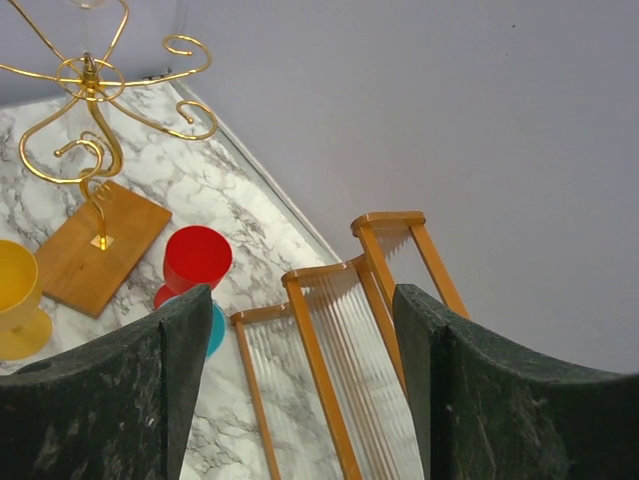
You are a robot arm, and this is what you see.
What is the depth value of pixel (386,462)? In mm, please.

Roughly 630 mm.

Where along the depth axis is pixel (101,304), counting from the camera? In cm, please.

55.3 cm.

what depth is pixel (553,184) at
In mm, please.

Roughly 499 mm from the viewpoint.

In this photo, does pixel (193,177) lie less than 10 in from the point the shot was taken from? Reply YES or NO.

NO

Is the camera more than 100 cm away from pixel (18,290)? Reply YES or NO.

NO

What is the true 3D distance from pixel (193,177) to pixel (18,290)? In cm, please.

Around 37.0 cm, point to point.

